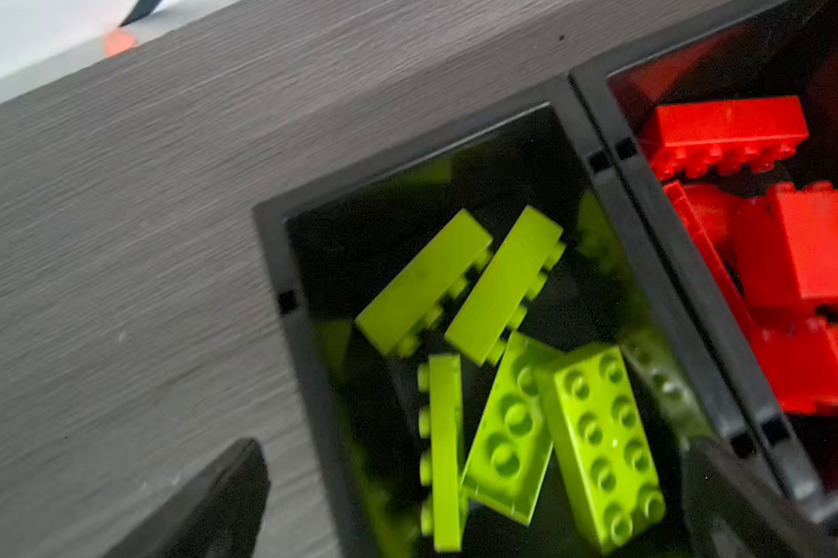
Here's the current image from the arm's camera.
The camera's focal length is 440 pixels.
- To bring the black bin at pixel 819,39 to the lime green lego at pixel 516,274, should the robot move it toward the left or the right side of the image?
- Left.
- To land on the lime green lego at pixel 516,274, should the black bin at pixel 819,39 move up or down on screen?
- Down.
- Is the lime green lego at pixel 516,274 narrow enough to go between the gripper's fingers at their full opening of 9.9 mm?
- No.
